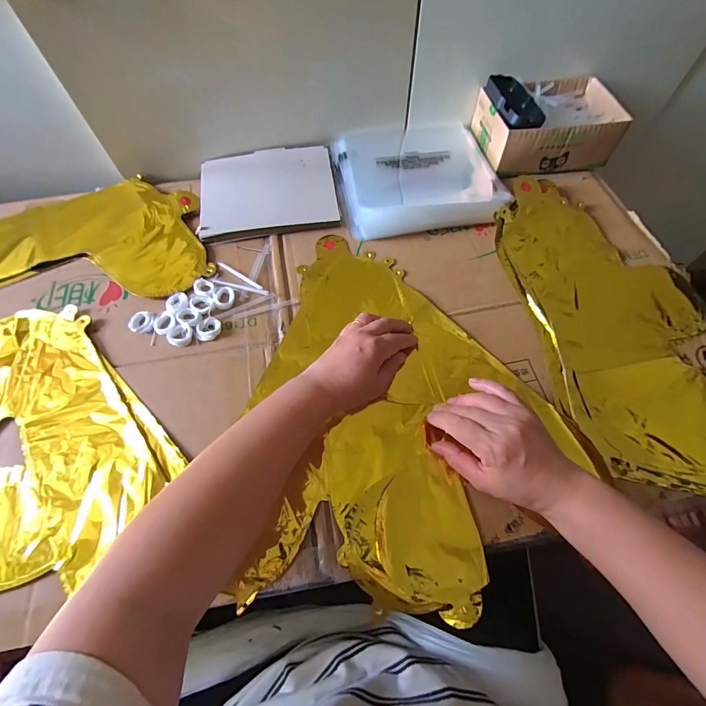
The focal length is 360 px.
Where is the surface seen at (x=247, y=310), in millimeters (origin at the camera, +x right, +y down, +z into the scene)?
(-133, -54, 459)

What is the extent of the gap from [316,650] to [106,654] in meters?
0.271

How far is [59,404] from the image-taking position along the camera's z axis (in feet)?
1.328

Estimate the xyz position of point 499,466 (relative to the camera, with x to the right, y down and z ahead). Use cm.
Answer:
(12.5, 9.7, 31.1)

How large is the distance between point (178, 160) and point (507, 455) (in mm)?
637

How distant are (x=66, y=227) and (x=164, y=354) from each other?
11.39 inches

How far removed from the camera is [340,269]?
48.2 centimetres

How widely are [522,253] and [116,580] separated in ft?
1.734

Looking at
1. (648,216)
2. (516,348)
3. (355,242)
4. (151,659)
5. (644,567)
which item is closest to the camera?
(151,659)

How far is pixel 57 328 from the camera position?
0.445 metres

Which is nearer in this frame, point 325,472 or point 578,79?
point 325,472

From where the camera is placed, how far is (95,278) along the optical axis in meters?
0.490

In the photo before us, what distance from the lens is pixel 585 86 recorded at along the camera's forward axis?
23.13 inches

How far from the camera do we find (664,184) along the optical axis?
137.4 cm

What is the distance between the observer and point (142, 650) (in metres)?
0.181

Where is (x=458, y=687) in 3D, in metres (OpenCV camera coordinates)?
(0.096, 0.306, 0.333)

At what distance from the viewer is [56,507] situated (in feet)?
1.149

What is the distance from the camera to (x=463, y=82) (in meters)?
0.662

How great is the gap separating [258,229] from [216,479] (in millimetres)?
388

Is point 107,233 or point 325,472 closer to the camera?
point 325,472

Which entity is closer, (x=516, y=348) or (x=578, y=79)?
(x=516, y=348)

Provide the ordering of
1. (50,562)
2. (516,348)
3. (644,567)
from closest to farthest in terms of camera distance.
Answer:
(644,567), (50,562), (516,348)

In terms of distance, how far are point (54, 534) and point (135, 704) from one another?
0.246m
